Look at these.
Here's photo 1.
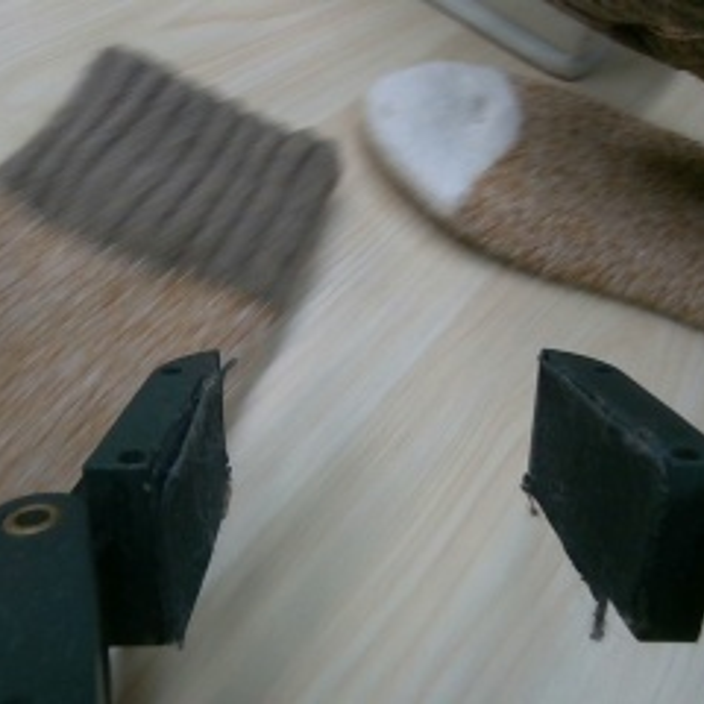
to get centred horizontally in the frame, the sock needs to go right.
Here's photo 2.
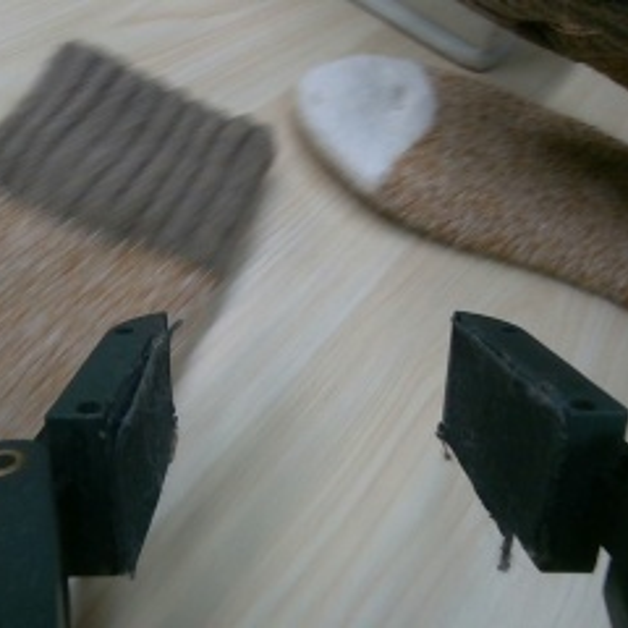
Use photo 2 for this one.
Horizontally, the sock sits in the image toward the left.
